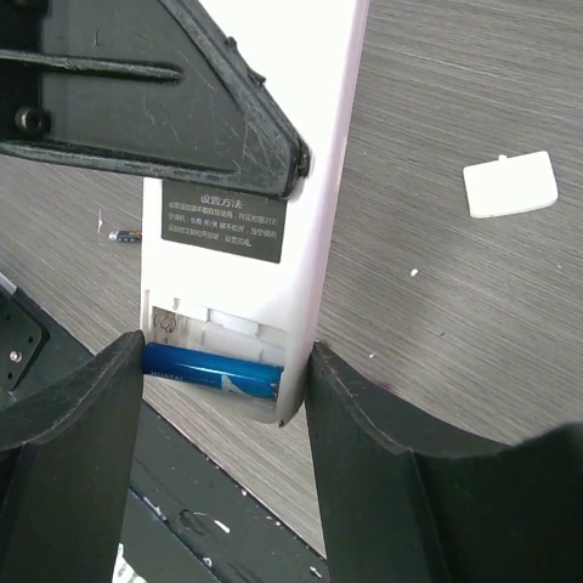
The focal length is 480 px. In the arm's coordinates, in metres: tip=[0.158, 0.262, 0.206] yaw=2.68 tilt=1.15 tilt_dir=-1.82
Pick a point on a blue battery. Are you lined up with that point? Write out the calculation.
Blue battery: pixel (213, 371)
Going straight down, the gripper lands at: (223, 348)
Gap right in the image ≈ 0.004 m
Gap up in the image ≈ -0.008 m
Image right, in the arm's axes = (cos(yaw), sin(yaw)) = (cos(2.68), sin(2.68)) = (-0.895, 0.445)
Image up, in the arm's axes = (-sin(yaw), cos(yaw)) = (-0.445, -0.895)
Move = gap right * image right + gap up * image up = 0.004 * (-0.895, 0.445) + (-0.008) * (-0.445, -0.895) = (0.000, 0.009) m
New position = tip + move = (0.158, 0.262) + (0.000, 0.009) = (0.158, 0.271) m
Length of the move = sqrt(0.000^2 + 0.009^2) = 0.009 m
Lined up (within 0.02 m)? 0.009 < 0.02, so yes
